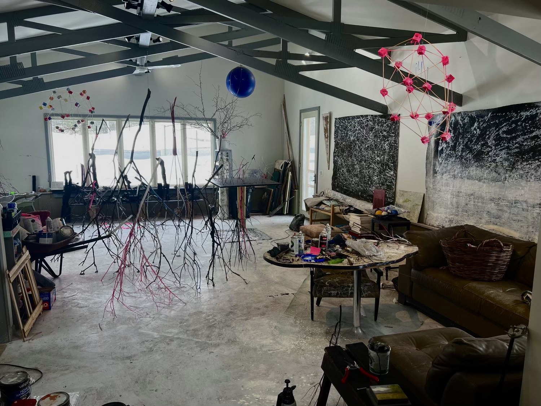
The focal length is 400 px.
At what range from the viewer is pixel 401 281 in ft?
13.4

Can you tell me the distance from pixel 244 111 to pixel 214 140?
3.18ft

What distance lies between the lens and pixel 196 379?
277 cm

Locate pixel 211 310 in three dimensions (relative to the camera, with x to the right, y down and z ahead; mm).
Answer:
(-586, 1065, 3963)

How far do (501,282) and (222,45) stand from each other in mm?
4079

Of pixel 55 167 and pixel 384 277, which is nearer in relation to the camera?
pixel 384 277

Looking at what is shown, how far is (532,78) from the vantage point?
12.1ft

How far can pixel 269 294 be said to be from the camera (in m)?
4.38

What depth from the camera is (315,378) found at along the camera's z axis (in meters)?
2.78

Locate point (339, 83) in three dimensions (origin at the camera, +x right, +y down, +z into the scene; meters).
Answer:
(1.24, -2.17, 7.21)

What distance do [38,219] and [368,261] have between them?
376 centimetres

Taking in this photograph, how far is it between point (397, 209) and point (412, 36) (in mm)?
2165

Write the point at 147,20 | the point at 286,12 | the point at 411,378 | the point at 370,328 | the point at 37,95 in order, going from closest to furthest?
the point at 411,378 < the point at 370,328 < the point at 147,20 < the point at 286,12 < the point at 37,95

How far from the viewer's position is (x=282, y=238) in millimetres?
6863

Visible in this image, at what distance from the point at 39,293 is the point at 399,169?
4703 millimetres

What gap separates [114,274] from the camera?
5.05 meters

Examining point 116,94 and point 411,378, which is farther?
point 116,94

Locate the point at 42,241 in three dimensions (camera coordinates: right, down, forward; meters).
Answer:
(-2.44, 0.41, 4.25)

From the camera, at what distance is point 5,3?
421 centimetres

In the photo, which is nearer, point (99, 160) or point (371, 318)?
point (371, 318)

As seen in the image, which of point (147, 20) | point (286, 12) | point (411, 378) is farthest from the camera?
point (286, 12)

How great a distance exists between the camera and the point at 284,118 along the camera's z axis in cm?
932

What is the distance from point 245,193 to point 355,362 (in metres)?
4.64
